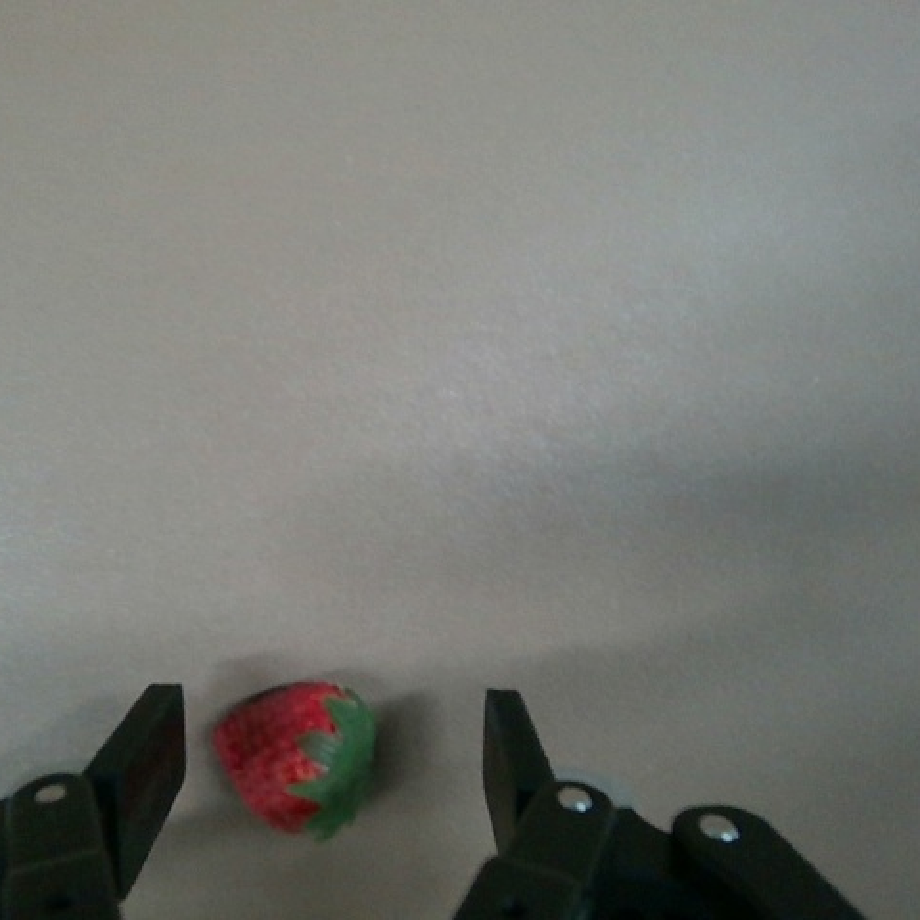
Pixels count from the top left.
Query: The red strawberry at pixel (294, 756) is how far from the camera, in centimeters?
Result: 15.2
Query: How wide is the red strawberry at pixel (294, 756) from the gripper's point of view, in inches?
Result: 1.3
